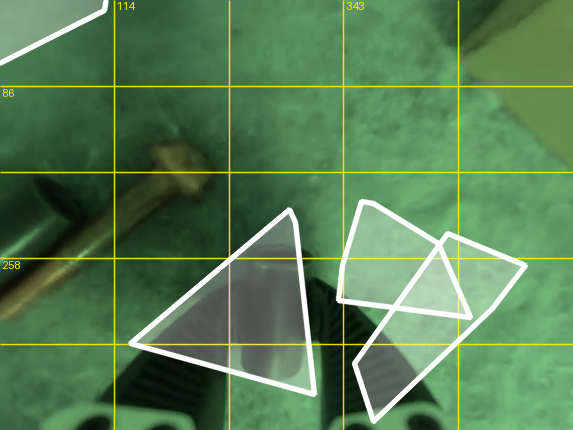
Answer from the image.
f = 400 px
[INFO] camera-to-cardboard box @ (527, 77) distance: 10 centimetres
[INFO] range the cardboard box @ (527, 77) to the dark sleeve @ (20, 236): 14 centimetres
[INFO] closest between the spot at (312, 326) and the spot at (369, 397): the spot at (369, 397)
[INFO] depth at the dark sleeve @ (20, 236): 11 centimetres
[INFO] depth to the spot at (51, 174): 12 centimetres
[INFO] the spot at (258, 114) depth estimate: 12 centimetres
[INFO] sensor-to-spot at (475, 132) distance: 12 centimetres
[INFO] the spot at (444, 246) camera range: 12 centimetres
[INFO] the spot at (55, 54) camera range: 11 centimetres
